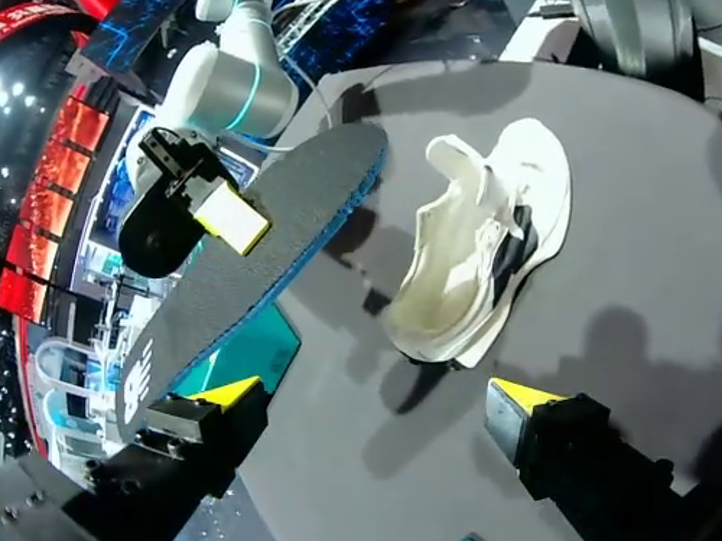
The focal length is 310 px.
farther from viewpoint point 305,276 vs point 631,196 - point 305,276
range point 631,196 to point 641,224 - 35 millimetres
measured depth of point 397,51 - 2002 millimetres
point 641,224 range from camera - 212 millimetres
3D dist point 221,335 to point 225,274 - 34 millimetres
